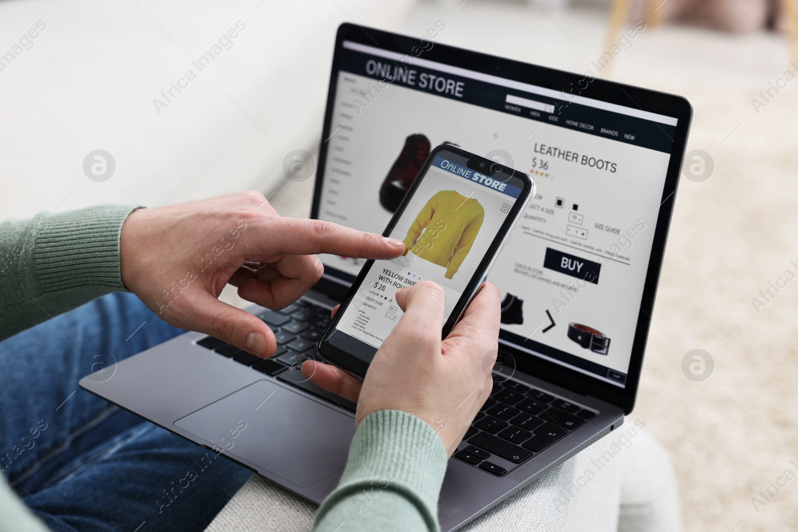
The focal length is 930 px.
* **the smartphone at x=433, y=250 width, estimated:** 6.6 centimetres.
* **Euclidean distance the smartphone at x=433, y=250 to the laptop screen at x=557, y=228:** 9.3 centimetres.
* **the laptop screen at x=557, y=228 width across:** 24.4 centimetres.
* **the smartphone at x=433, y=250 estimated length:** 15.7 centimetres.
